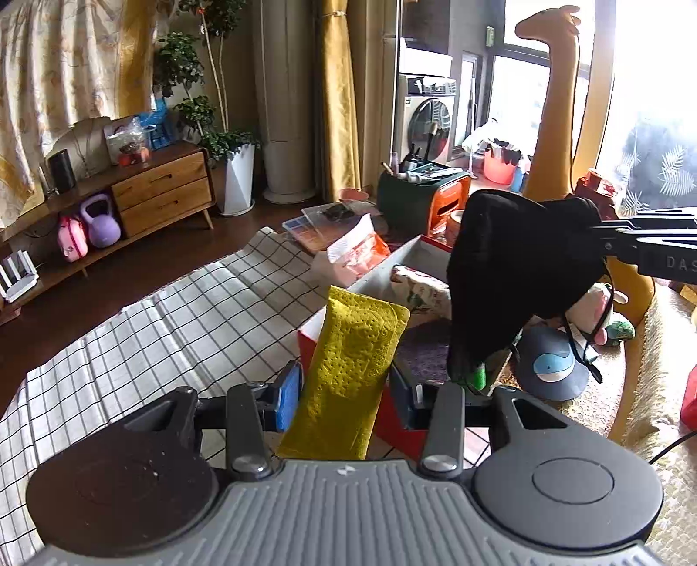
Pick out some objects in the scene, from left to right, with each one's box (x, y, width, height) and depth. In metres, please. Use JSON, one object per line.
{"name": "pink bag", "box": [58, 216, 30, 46], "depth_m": 1.084}
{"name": "purple kettlebell", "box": [80, 193, 41, 55], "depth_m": 1.186}
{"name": "potted plant", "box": [154, 0, 102, 216], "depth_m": 1.058}
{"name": "red and white box", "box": [298, 236, 153, 223], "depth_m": 0.512}
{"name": "clear plastic container", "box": [302, 200, 77, 47], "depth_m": 0.636}
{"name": "orange and white package", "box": [311, 214, 79, 74], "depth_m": 0.507}

